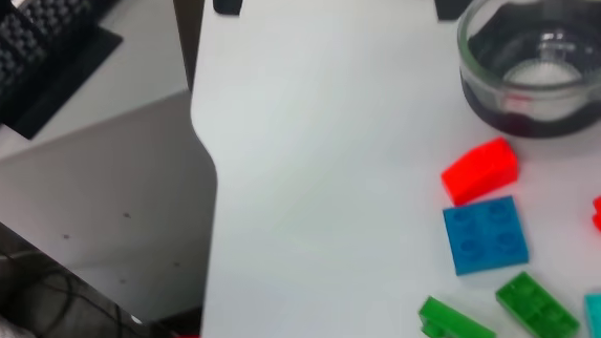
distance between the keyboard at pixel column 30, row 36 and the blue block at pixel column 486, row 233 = 64.4 cm
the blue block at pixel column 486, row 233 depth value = 28.6 cm
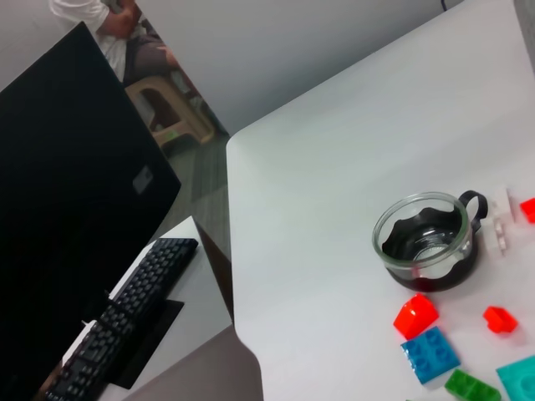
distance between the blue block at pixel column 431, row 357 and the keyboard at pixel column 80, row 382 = 68.1 cm
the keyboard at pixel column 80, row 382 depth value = 85.1 cm
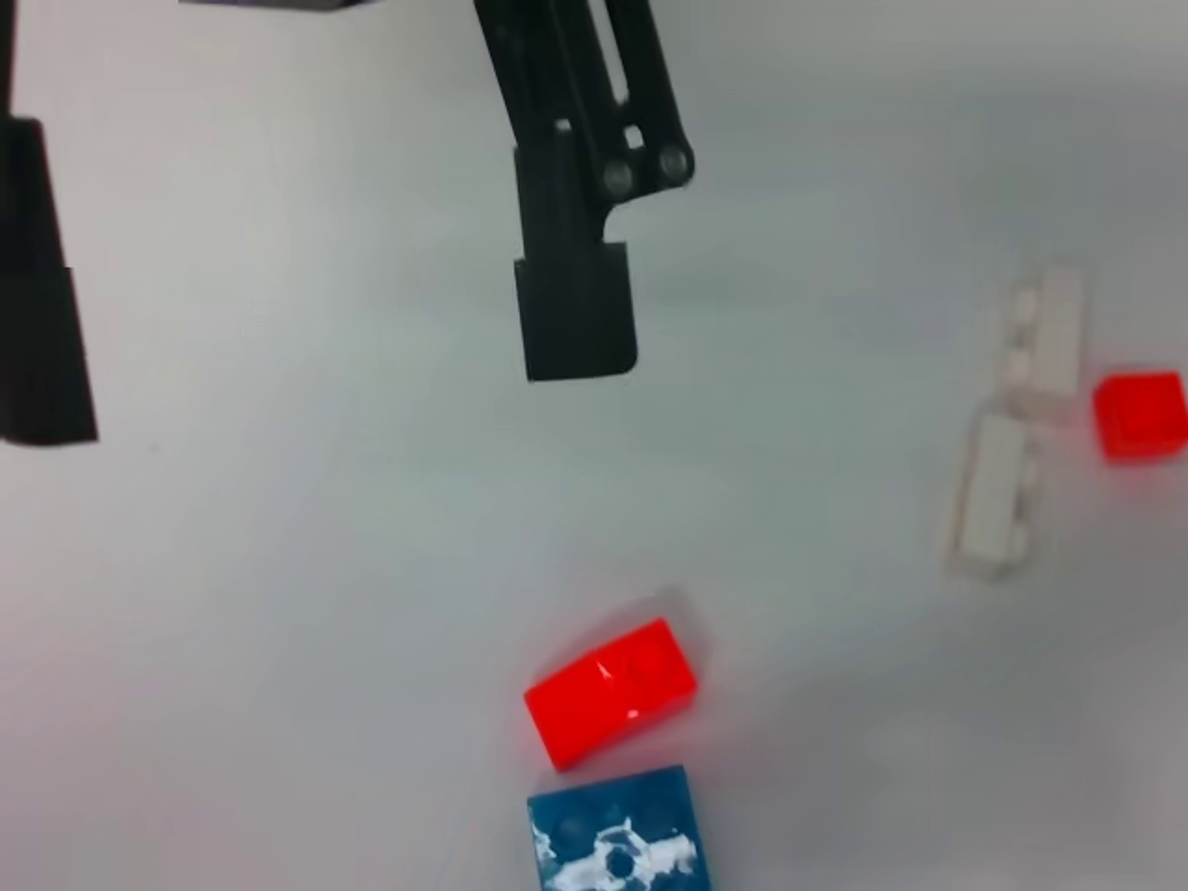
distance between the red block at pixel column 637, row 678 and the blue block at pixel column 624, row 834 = 2.8 cm
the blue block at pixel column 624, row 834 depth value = 21.0 cm
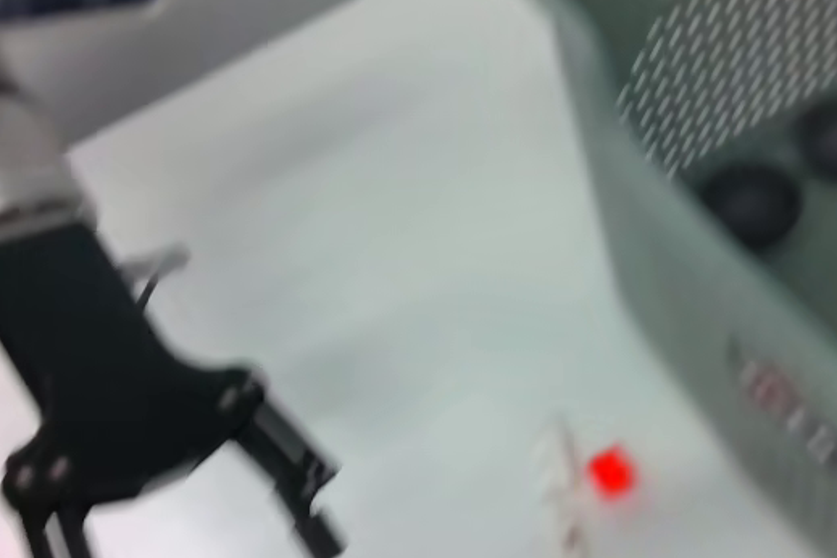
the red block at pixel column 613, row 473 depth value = 42.5 cm
